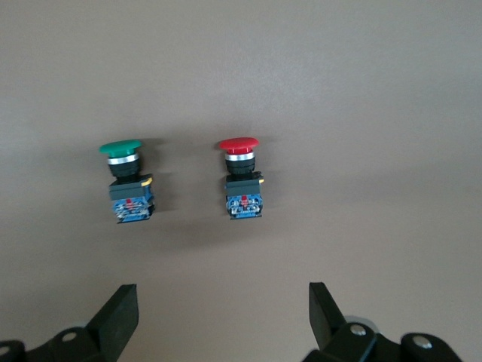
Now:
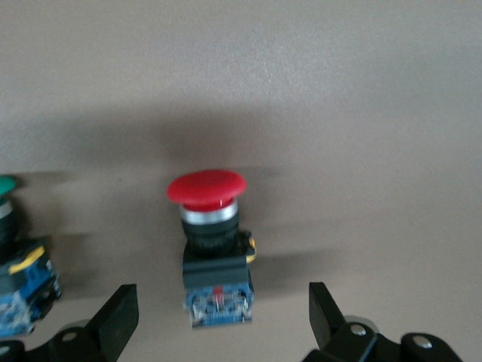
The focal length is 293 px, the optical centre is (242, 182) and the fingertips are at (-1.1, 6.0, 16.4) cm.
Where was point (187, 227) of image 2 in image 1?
[228, 163]
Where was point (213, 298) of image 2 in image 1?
[241, 202]
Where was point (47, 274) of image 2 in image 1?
[150, 194]
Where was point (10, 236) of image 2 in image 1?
[137, 170]
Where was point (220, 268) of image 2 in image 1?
[245, 185]
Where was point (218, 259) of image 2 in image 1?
[244, 181]
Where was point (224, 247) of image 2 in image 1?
[247, 174]
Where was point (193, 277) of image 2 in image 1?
[231, 189]
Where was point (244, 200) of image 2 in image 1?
[257, 154]
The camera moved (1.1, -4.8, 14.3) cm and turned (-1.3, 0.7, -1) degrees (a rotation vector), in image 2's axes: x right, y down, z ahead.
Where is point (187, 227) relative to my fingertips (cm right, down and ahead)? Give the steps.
In image 1: (228, 163)
Lens distortion: small
Without the rotation = (228, 163) rotated by (1.3, -0.7, 1) degrees = (225, 156)
Disparity in y = 156 - 227 = -71 px
Pixels from centre = 156 - 182 = -26 px
Depth = (focal length * move down - pixels from centre * move ahead) / disparity = (293 * (-4.8) - (-26) * 14.3) / (-71) = (-1406.4 - (-371.8)) / (-71) = -1034.6 / (-71) = 14.6 cm
Right of the camera = (x - centre x) * depth / focal length = (187 - 242) * 14.6 / 293 = -2.7 cm
Down from the camera = (y - centre y) * depth / focal length = (227 - 182) * 14.6 / 293 = 2.2 cm
From the fingertips = (right, down, depth) - fingertips = (-2.7, 2.2, 14.6) - (-1.1, 6.0, 16.4) = (-1.6, -3.8, -1.8) cm
If I closed now, would that point be between the fingertips? no
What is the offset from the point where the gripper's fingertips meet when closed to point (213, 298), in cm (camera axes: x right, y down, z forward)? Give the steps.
In image 1: (241, 202)
Lens distortion: small
Without the rotation = (241, 202) rotated by (1.3, -0.7, 1) degrees = (237, 195)
Disparity in y = 195 - 298 = -103 px
Pixels from centre = 195 - 182 = 13 px
Depth = (focal length * move down - pixels from centre * move ahead) / disparity = (293 * (-4.8) - 13 * 14.3) / (-103) = (-1406.4 - 185.9) / (-103) = -1592.3 / (-103) = 15.5 cm
Right of the camera = (x - centre x) * depth / focal length = (213 - 242) * 15.5 / 293 = -1.5 cm
Down from the camera = (y - centre y) * depth / focal length = (298 - 182) * 15.5 / 293 = 6.1 cm
From the fingertips = (right, down, depth) - fingertips = (-1.5, 6.1, 15.5) - (-1.1, 6.0, 16.4) = (-0.4, 0.1, -0.9) cm
If I closed now, would that point be between the fingertips? yes
